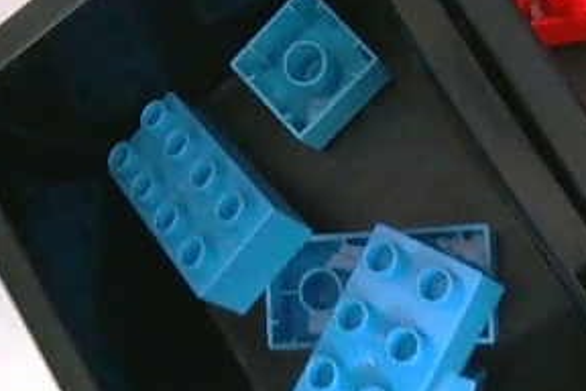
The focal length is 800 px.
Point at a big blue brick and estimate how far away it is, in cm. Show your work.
Pixel: (208, 208)
Edge pixels: (160, 243), (245, 162)
Apparent span = √((245 - 160)² + (243 - 162)²) = 117 px
Real span ≈ 3.3 cm
Depth = focal length × real span / apparent span = 800 × 3.3 / 117 = 22.6 cm
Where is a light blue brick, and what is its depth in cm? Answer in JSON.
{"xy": [302, 296], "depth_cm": 22.7}
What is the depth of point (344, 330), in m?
0.197
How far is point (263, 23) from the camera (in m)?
0.236
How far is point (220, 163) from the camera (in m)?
0.219
